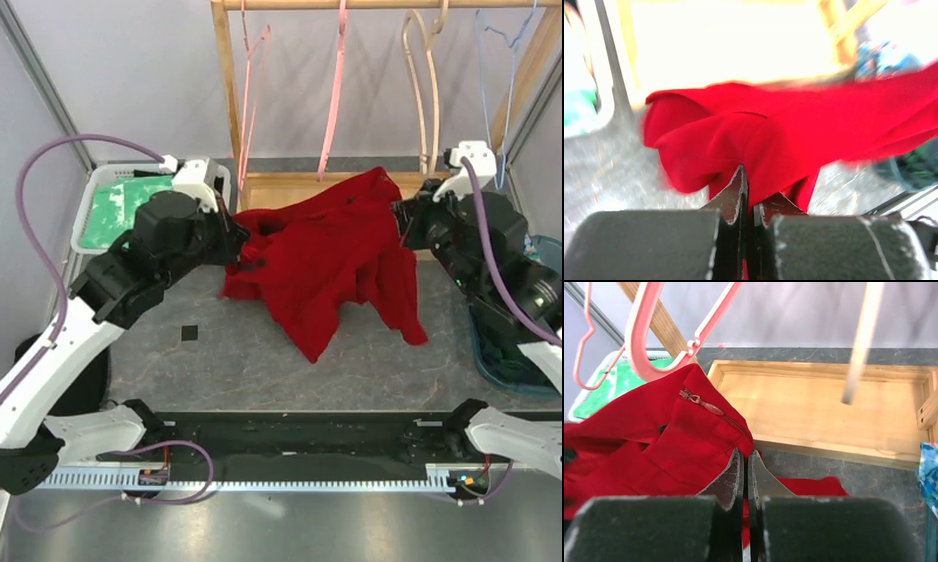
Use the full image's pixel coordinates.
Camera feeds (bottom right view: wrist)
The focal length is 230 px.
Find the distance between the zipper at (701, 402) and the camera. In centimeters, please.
roughly 14.6 cm

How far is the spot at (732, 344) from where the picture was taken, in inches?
roughly 30.6 in

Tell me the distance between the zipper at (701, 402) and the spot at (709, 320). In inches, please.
roughly 6.4 in

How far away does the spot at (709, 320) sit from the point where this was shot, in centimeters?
roughly 26.8 cm

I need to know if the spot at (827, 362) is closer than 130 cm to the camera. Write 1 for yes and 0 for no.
1

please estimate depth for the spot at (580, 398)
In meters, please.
roughly 0.677 m

